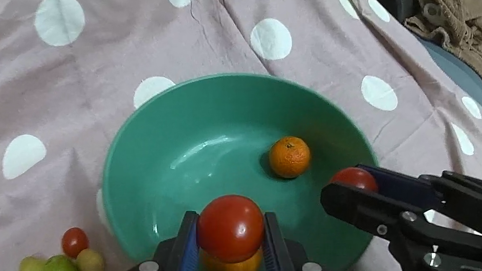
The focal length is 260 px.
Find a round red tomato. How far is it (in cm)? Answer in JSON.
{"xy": [231, 222], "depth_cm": 10.2}
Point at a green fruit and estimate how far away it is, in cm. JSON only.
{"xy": [59, 268], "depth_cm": 15.6}
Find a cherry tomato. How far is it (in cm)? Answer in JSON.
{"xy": [73, 241], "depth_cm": 18.6}
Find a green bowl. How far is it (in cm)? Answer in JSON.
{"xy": [198, 143], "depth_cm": 26.7}
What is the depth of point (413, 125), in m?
0.32
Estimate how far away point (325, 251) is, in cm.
16.9
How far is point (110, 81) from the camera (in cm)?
31.5
